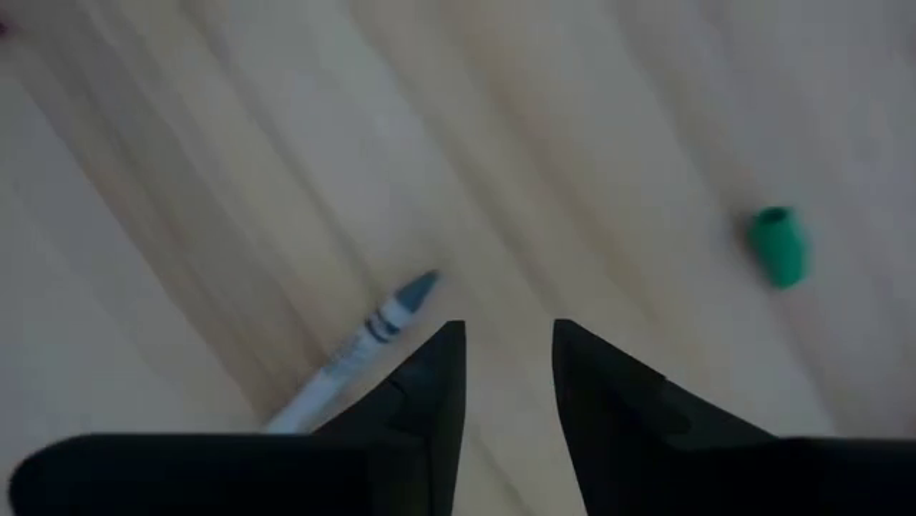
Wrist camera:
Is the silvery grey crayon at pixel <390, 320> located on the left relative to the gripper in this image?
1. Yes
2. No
1. Yes
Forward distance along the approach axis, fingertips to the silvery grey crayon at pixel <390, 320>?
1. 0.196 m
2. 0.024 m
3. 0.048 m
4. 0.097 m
2. 0.024 m
